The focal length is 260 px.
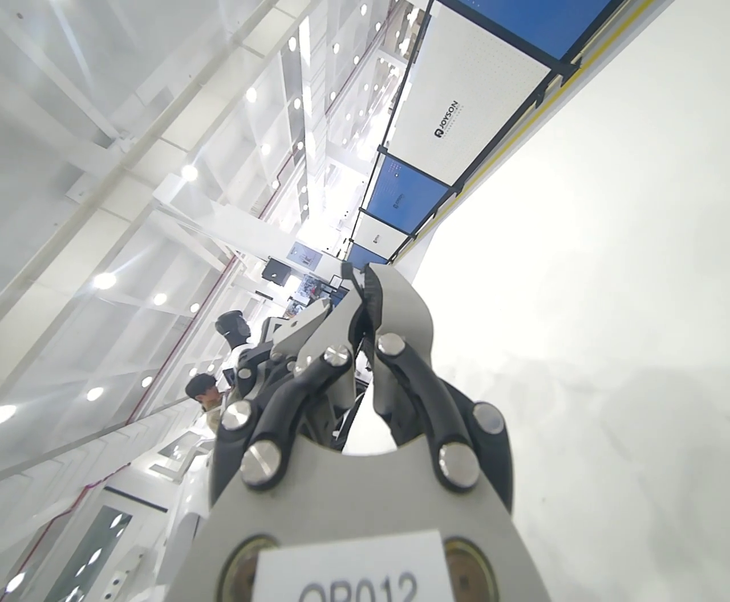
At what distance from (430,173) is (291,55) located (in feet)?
11.591

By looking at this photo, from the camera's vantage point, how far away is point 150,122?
292.7 centimetres

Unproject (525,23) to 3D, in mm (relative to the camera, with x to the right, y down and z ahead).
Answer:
(676, -1238, 1215)

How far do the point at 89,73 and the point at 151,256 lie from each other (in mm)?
2030

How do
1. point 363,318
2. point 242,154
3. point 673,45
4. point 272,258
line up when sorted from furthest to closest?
point 242,154
point 272,258
point 673,45
point 363,318

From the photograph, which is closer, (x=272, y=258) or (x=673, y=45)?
(x=673, y=45)

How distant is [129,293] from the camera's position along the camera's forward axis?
135.06 inches

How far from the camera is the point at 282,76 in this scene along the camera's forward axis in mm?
3877

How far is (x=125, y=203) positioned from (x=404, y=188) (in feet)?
9.915

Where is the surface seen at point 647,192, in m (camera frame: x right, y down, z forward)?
(0.180, -0.061, 0.174)

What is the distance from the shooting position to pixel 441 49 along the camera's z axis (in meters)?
1.443

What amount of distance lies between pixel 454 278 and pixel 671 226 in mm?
277

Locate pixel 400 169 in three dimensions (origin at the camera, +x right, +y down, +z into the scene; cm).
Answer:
(13.8, -98.4, 222.2)

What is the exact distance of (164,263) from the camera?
12.183 feet

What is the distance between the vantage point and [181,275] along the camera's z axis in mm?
4078

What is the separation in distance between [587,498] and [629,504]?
0.020 metres

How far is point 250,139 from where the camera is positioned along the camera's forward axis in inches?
153.07

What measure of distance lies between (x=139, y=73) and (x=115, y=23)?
16.30 inches

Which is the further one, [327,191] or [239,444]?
[327,191]

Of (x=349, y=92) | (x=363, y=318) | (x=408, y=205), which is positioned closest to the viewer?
(x=363, y=318)

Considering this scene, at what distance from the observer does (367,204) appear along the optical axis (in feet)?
9.114

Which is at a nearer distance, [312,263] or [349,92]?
[312,263]

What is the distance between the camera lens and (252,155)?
406.4 cm
